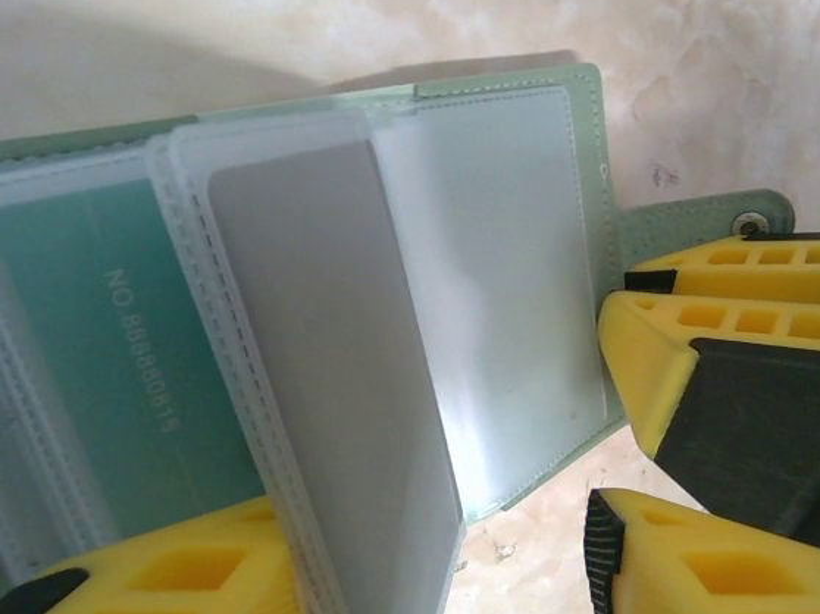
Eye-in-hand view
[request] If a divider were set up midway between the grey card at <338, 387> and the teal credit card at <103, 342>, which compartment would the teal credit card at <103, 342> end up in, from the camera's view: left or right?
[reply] left
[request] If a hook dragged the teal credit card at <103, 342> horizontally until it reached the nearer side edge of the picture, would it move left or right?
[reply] left
